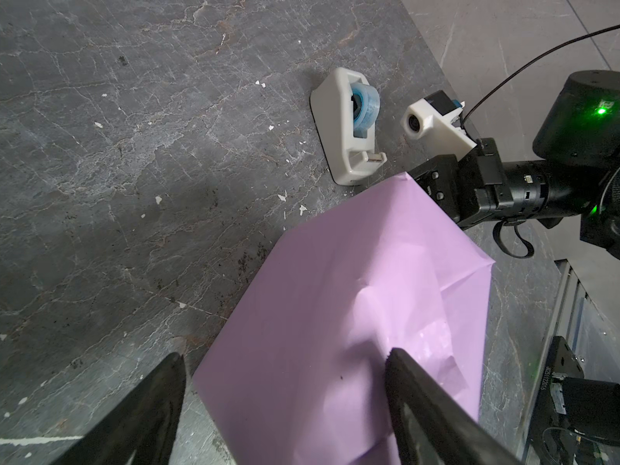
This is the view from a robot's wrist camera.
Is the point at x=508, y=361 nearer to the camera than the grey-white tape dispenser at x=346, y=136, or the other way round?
the grey-white tape dispenser at x=346, y=136
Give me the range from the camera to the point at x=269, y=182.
252 mm
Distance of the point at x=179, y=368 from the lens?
86 mm
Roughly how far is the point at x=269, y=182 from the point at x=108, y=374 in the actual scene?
183 mm
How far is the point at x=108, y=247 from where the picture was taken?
166 mm
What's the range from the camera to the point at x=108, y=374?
151 mm
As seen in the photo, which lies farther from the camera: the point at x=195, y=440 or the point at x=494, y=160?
the point at x=494, y=160
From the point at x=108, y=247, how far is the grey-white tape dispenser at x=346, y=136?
239 mm
